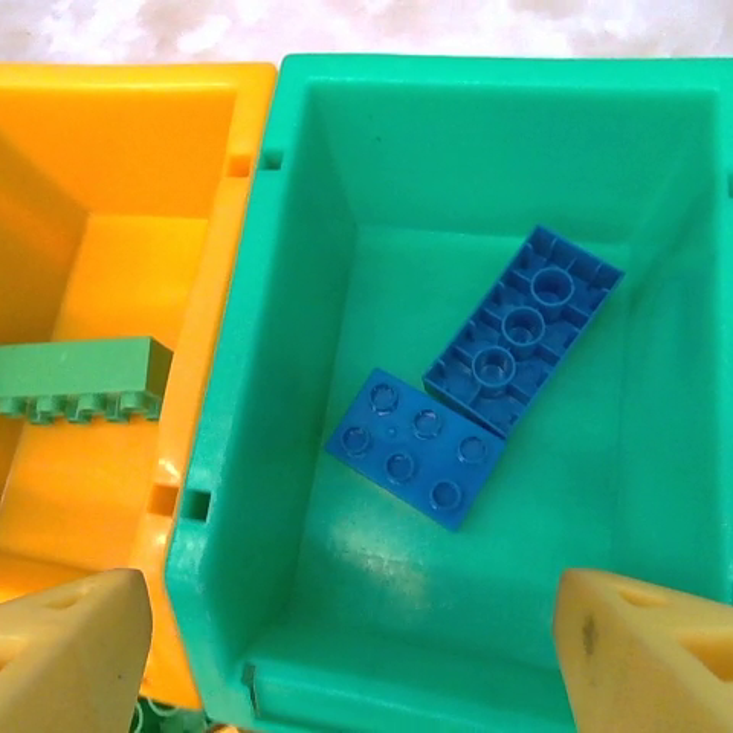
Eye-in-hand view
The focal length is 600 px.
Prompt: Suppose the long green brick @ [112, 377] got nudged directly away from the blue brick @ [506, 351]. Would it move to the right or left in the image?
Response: Left.

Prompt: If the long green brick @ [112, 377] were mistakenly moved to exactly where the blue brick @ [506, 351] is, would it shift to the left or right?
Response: Right.

